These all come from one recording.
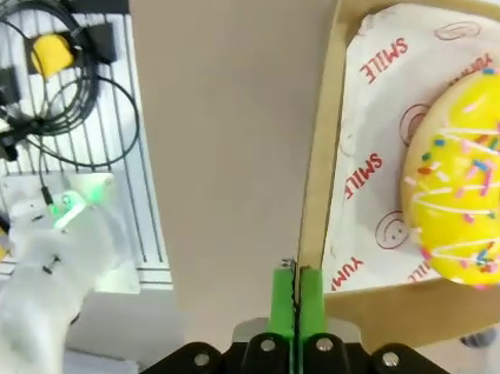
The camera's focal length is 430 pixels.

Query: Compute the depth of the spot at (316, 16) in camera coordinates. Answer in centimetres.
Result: 40.2
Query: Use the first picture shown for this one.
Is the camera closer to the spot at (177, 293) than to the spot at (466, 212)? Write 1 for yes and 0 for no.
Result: 0
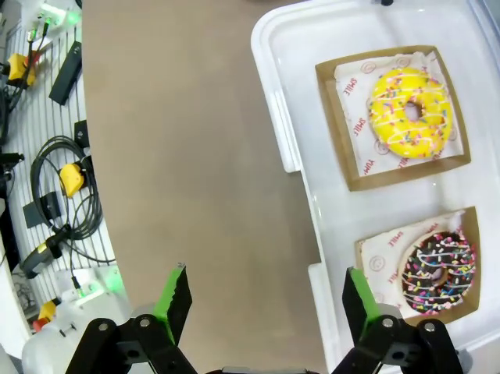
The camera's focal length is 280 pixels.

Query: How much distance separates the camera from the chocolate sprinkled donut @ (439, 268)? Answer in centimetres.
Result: 24.0
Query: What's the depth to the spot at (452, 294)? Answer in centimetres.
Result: 23.3
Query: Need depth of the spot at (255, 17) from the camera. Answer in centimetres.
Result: 29.2
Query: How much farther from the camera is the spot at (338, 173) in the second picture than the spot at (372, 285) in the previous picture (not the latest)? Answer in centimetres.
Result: 9.4
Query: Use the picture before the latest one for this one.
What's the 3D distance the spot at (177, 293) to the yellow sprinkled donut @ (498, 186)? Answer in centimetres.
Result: 48.2
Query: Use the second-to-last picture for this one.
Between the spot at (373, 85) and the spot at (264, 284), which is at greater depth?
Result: spot at (264, 284)
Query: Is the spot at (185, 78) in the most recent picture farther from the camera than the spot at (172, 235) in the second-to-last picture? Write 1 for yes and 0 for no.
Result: 0
